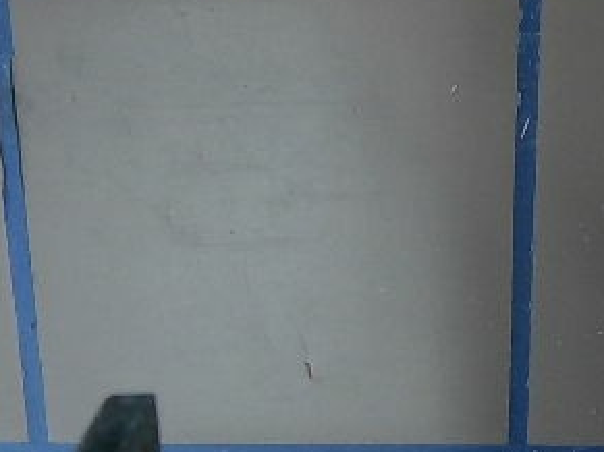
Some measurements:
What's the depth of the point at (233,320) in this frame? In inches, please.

18.6 in

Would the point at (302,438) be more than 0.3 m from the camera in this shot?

Yes

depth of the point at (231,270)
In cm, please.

46.7 cm

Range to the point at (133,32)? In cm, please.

44.0 cm

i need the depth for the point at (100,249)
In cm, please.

47.0 cm

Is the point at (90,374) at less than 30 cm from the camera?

No

